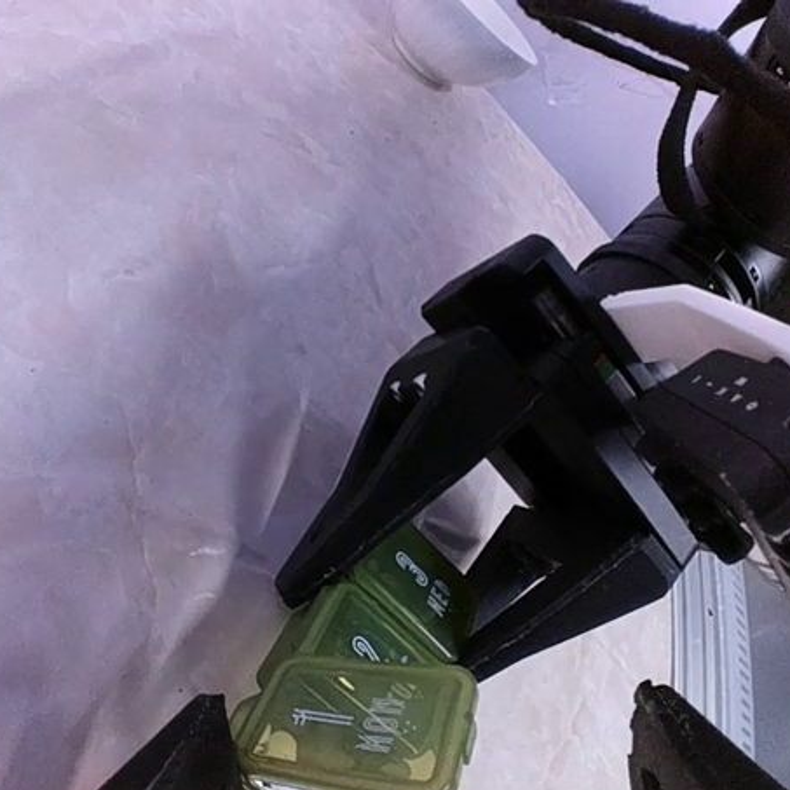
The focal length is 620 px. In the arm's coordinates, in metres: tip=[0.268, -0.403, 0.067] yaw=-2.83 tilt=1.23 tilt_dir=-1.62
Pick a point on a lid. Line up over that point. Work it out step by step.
Lid: at (367, 731)
Where the gripper would land: (410, 727)
Gap right in the image: about -0.004 m
Gap up in the image: about 0.000 m
Image right, in the arm's axes = (cos(yaw), sin(yaw)) = (cos(-2.83), sin(-2.83)) = (-0.952, -0.307)
Image up, in the arm's axes = (-sin(yaw), cos(yaw)) = (0.307, -0.952)
Move = gap right * image right + gap up * image up = -0.004 * (-0.952, -0.307) + 0.000 * (0.307, -0.952) = (0.004, 0.001) m
Target = tip + move = (0.268, -0.403) + (0.004, 0.001) = (0.272, -0.402) m
Distance to move = sqrt(0.004^2 + 0.001^2) = 0.004 m
Already lined up (within 0.02 m)? 0.004 < 0.02, so yes
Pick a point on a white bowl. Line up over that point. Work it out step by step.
White bowl: at (456, 42)
Where the gripper would land: (410, 727)
Gap right in the image: about 0.042 m
Gap up in the image: about 0.389 m
Image right, in the arm's axes = (cos(yaw), sin(yaw)) = (cos(-2.83), sin(-2.83)) = (-0.952, -0.307)
Image up, in the arm's axes = (-sin(yaw), cos(yaw)) = (0.307, -0.952)
Move = gap right * image right + gap up * image up = 0.042 * (-0.952, -0.307) + 0.389 * (0.307, -0.952) = (0.079, -0.383) m
Target = tip + move = (0.268, -0.403) + (0.079, -0.383) = (0.347, -0.786) m
Distance to move = sqrt(0.079^2 + (-0.383)^2) = 0.391 m
Already lined up (within 0.02 m)? 0.391 >= 0.02, so no
